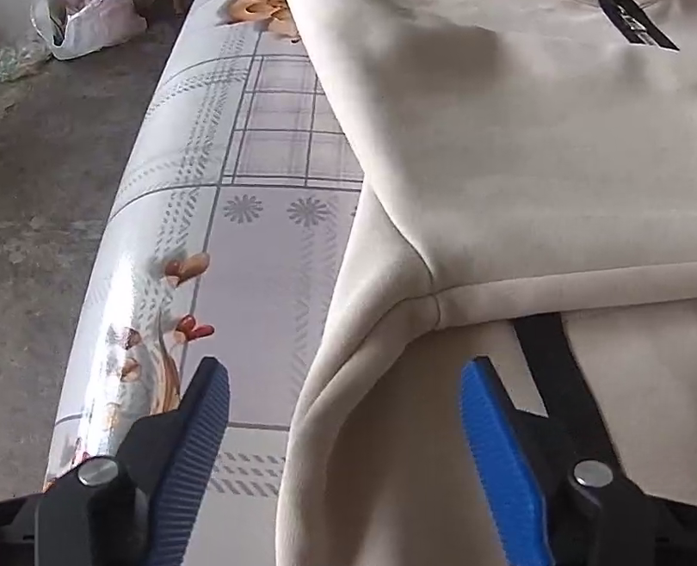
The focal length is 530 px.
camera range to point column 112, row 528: 7 cm.
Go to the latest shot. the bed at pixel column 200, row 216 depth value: 19 cm.
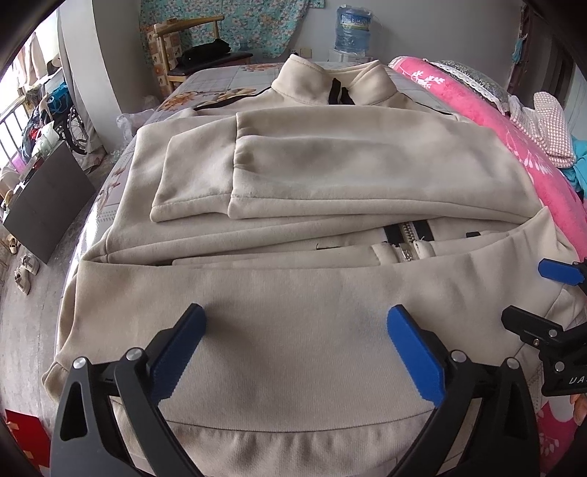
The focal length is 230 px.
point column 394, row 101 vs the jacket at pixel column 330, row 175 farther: Point column 394, row 101.
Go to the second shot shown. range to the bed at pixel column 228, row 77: 38 cm.
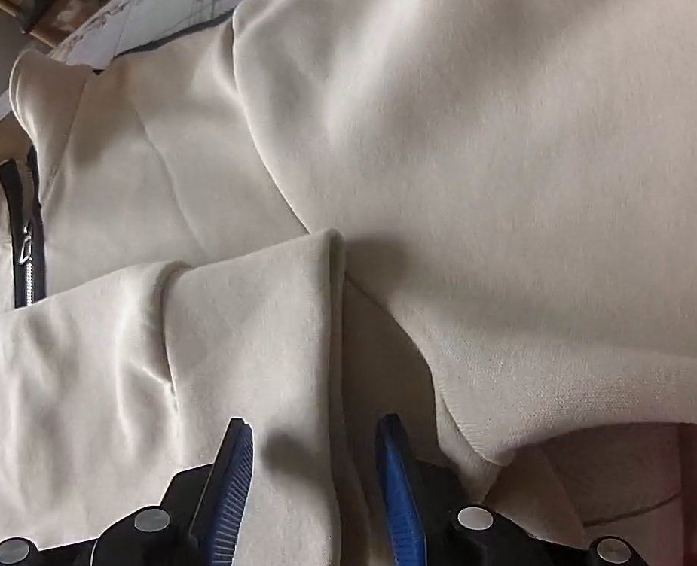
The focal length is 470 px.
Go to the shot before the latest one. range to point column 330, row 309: 11 cm.
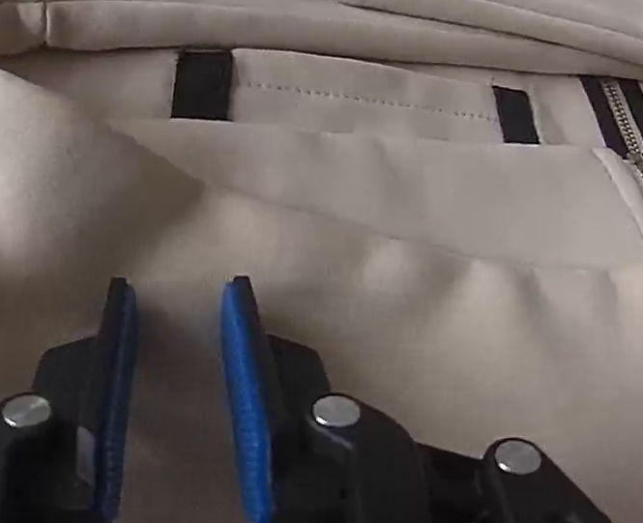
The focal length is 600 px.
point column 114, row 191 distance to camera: 13 cm.
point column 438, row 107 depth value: 18 cm.
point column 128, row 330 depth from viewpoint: 10 cm.
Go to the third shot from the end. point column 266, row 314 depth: 11 cm.
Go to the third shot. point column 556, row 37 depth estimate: 12 cm.
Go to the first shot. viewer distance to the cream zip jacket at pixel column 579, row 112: 21 cm.
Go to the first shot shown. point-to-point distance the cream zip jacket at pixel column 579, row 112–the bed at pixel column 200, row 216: 16 cm.
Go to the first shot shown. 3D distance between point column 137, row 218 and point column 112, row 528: 15 cm.
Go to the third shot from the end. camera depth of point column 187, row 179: 16 cm.
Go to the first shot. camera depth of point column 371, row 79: 20 cm.
